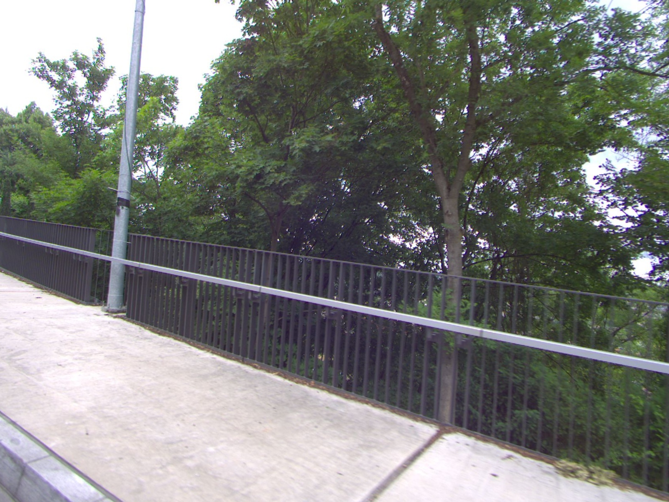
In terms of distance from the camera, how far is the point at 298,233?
41.7ft

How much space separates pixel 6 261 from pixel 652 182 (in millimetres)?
13461

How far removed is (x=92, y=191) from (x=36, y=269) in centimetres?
209

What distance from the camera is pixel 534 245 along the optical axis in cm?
1137

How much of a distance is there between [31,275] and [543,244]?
12.3 metres

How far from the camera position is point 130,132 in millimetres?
6977

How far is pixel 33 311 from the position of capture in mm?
6192

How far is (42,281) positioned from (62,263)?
3.16 ft

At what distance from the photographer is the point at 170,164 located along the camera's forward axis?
9.43 meters

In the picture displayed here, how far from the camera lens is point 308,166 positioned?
753 centimetres

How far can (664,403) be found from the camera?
574cm

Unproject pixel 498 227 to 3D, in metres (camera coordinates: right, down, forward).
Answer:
(4.35, -0.60, 11.19)

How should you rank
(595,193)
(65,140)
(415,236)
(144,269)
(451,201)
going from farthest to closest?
1. (65,140)
2. (415,236)
3. (595,193)
4. (451,201)
5. (144,269)

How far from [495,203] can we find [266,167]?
5807 mm

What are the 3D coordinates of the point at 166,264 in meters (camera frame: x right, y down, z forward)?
(-2.46, 0.18, 5.92)

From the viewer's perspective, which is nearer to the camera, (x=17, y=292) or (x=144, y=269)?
(x=144, y=269)

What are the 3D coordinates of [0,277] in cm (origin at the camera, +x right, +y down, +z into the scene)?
(-771, 58, 919)

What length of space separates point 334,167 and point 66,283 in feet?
18.7

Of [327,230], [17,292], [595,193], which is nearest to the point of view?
[17,292]

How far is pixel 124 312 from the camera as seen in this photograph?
6.81 metres

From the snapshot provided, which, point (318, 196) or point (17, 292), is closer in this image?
point (17, 292)

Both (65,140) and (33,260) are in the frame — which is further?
(65,140)

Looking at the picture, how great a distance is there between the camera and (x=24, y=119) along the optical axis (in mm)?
45516
